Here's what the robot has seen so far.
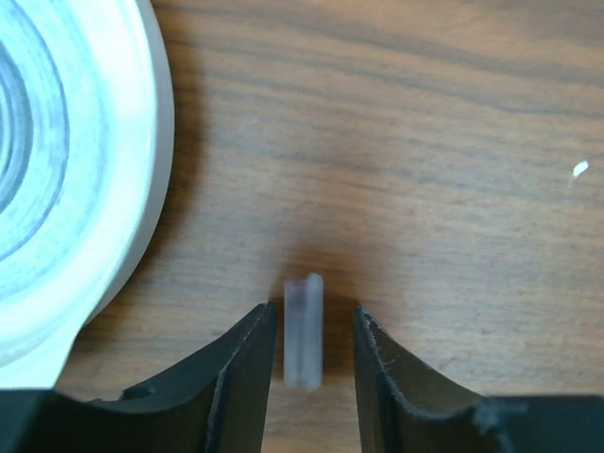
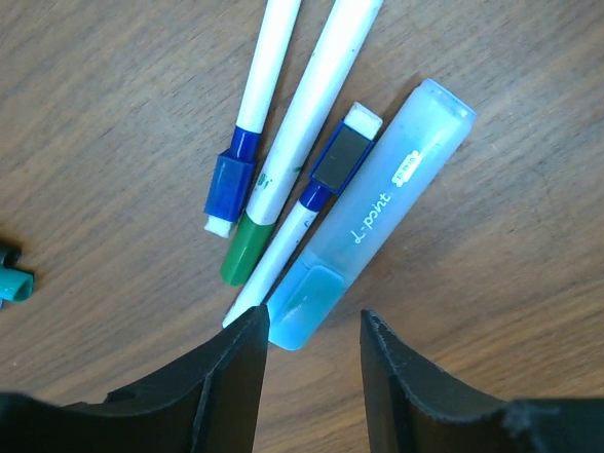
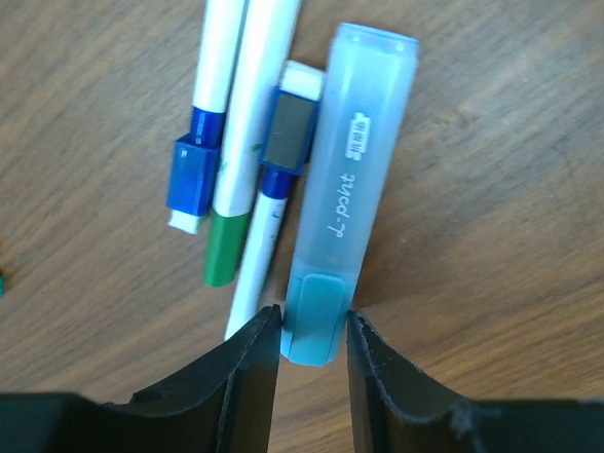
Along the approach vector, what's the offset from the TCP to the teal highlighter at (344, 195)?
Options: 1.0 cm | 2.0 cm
1.0 cm
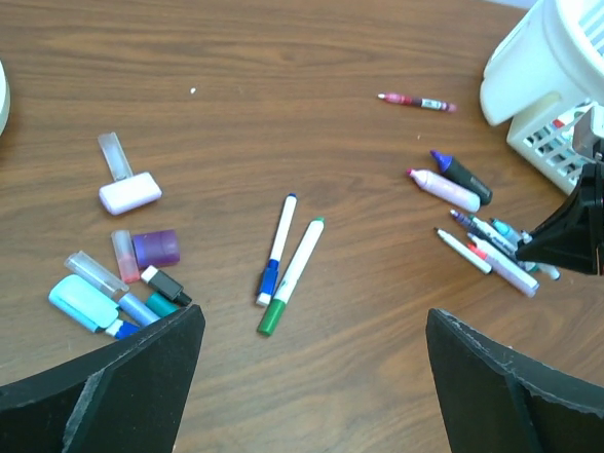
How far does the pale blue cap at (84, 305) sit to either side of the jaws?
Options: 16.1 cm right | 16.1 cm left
16.1 cm left
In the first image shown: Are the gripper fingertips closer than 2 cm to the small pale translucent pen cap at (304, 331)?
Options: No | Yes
Yes
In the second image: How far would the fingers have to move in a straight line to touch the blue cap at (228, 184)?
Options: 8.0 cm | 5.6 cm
5.6 cm
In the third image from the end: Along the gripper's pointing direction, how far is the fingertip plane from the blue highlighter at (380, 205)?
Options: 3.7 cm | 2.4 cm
2.4 cm
